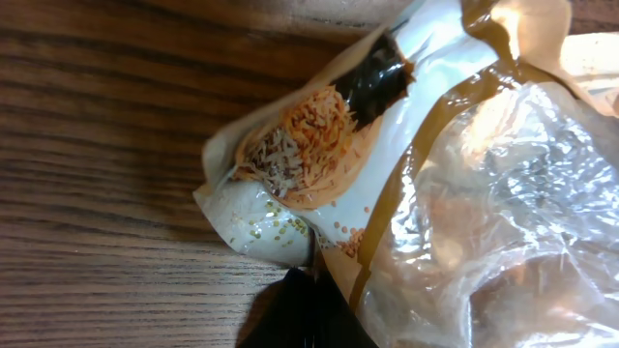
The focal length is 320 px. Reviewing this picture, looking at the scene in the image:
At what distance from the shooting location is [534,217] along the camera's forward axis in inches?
4.32

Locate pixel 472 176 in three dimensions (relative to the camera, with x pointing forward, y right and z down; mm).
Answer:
(97, 50, 1)

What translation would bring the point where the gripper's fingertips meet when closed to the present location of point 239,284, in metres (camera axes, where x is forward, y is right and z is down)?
(0.007, -0.022, 0.002)

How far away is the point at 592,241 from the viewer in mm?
120

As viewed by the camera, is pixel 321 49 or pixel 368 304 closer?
pixel 321 49

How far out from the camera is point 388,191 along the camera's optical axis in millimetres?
88

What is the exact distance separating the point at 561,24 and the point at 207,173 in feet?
0.346

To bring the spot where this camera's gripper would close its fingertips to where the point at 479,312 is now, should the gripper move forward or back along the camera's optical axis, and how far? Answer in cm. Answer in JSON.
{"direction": "forward", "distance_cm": 2.2}

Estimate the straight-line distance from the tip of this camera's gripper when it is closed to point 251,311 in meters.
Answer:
0.026

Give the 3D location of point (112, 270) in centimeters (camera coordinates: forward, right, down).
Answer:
(9.1, -5.8, 2.8)

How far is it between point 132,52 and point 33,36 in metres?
0.019

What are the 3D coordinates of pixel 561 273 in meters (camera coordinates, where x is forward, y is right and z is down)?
(0.122, 0.099, 0.039)

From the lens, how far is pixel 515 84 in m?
0.089

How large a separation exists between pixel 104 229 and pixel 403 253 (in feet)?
0.285

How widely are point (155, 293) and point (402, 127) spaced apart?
8.9cm

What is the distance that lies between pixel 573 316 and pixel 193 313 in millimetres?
153

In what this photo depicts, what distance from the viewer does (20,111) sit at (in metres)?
0.071

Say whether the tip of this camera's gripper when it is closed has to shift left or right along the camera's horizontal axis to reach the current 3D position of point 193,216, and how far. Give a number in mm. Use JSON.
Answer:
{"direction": "left", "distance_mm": 32}

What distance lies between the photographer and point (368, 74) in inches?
2.96

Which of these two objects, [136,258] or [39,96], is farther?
[136,258]

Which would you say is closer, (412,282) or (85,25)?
(85,25)

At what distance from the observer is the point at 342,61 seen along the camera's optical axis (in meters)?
0.077

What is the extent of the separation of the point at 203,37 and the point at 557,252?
0.142 meters

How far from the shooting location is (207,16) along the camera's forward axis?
70mm

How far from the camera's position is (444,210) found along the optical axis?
9.9cm
